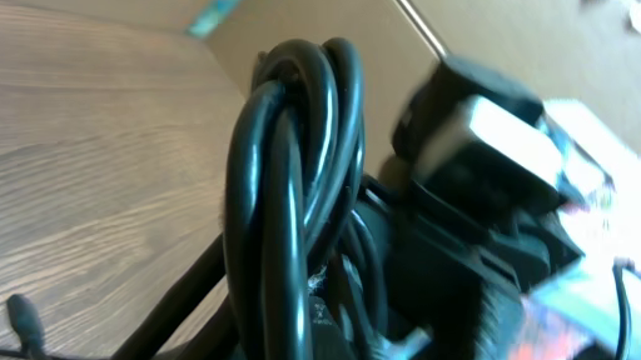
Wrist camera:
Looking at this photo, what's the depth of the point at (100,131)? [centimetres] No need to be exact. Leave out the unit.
58
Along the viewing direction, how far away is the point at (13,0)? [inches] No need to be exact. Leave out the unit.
23
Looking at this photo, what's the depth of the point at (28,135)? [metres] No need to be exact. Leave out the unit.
0.48
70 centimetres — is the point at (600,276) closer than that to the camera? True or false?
True.
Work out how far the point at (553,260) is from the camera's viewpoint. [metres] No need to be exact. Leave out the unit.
0.28
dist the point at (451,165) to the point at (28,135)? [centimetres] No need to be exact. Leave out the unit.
52
